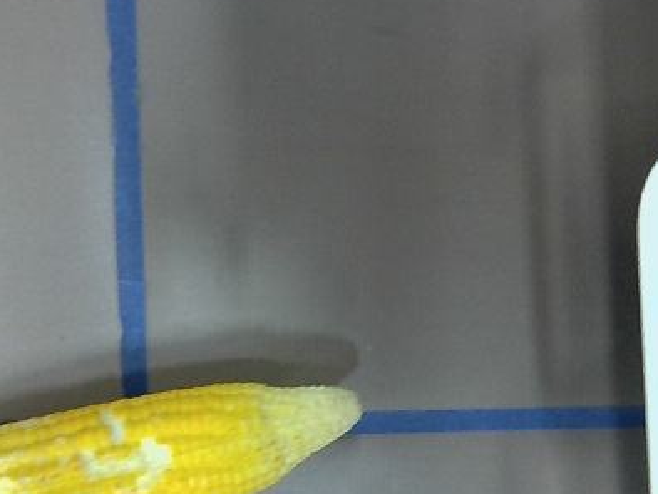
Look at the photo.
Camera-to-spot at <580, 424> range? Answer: 32.4cm.
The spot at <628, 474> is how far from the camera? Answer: 33.0cm from the camera.
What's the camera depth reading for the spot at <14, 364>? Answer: It's 29.9cm away.
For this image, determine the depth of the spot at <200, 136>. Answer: Its depth is about 29.1cm.
